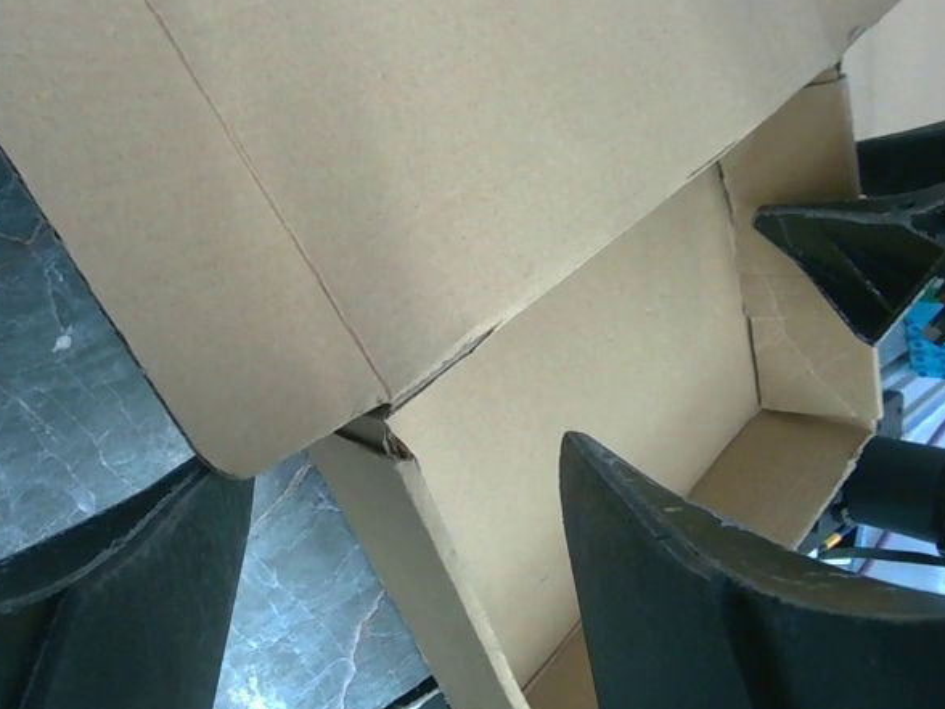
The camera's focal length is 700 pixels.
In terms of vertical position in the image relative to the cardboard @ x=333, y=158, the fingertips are further down.
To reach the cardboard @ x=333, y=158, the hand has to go left.
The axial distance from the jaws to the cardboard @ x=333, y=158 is 0.05 m.
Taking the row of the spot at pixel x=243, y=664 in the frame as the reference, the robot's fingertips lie above it.
